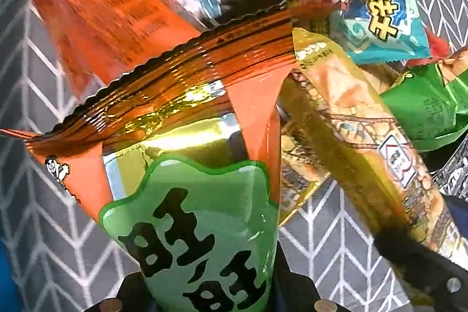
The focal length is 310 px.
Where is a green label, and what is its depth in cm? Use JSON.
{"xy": [199, 230], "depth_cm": 7.6}
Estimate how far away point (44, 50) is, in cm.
18.3
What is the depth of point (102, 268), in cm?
19.9
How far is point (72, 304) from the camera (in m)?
0.20
